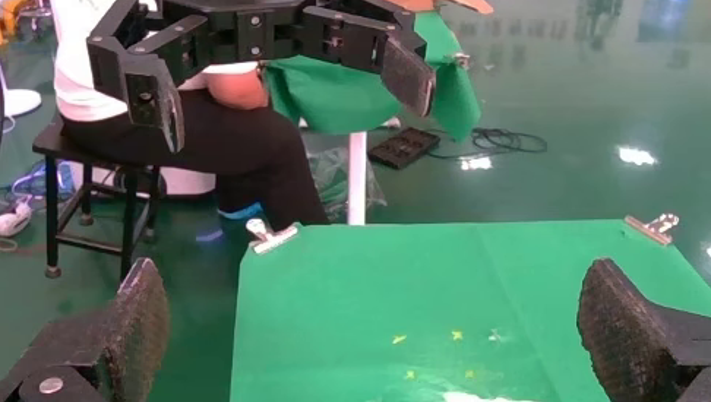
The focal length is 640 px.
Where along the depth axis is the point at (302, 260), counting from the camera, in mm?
867 millimetres from the camera.

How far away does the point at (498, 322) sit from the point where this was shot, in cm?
Maybe 76.3 centimetres.

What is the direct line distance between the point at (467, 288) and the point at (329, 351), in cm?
Best guess: 20.7 centimetres.

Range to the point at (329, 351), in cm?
Maybe 71.8 centimetres.

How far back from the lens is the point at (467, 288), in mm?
I'd estimate 818 millimetres.

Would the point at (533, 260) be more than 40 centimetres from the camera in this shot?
yes

